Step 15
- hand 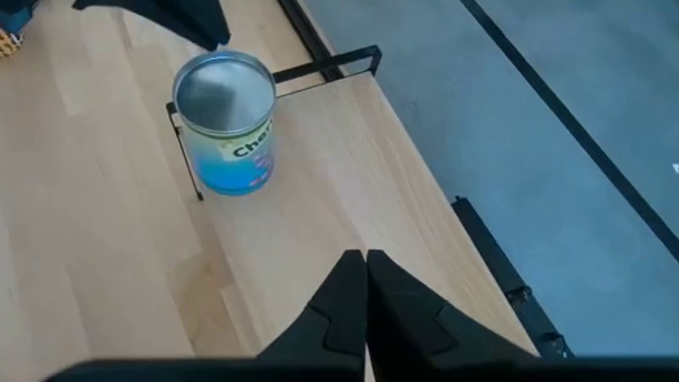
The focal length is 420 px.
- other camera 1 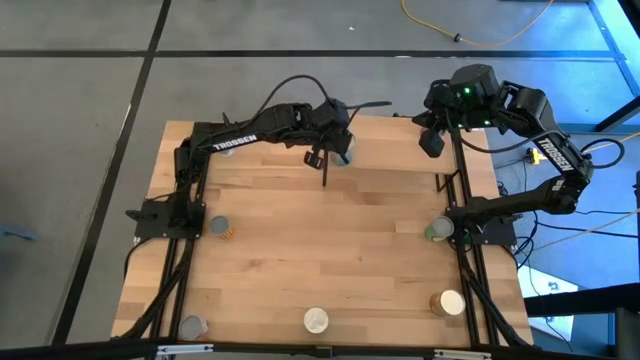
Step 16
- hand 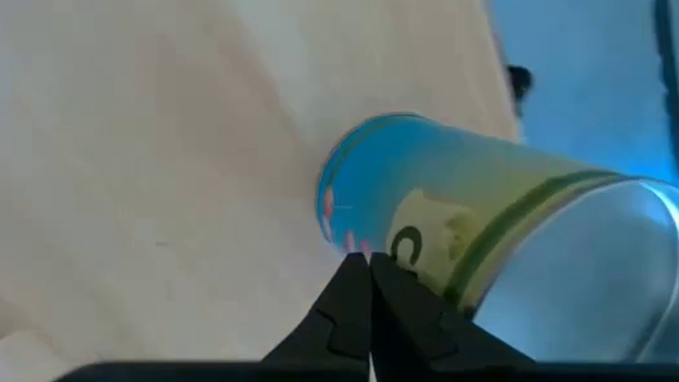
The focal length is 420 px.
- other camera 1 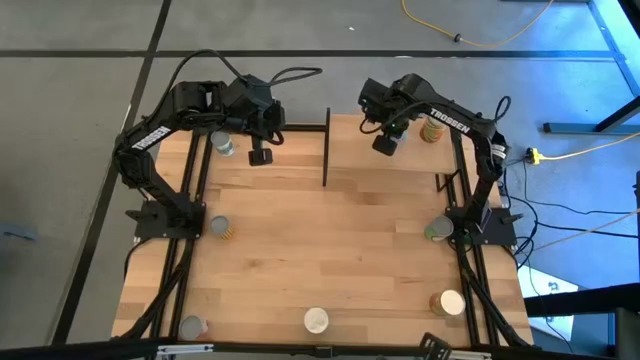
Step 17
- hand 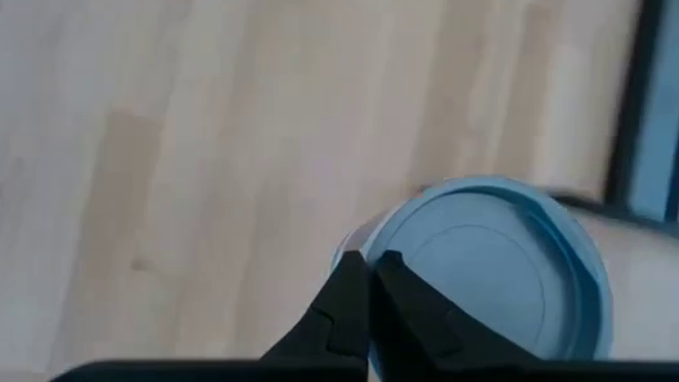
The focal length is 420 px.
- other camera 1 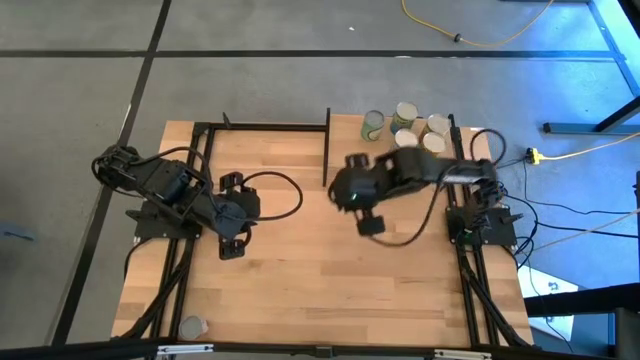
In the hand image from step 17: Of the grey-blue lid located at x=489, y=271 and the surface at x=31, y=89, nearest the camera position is the grey-blue lid located at x=489, y=271.
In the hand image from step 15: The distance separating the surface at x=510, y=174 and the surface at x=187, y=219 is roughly 1390 mm.
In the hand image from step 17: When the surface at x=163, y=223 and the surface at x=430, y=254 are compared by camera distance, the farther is the surface at x=163, y=223.
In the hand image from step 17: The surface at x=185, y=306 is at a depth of 358 mm.
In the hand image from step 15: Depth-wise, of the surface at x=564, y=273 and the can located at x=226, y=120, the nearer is the can located at x=226, y=120.
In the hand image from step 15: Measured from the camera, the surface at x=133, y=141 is 512 mm away.
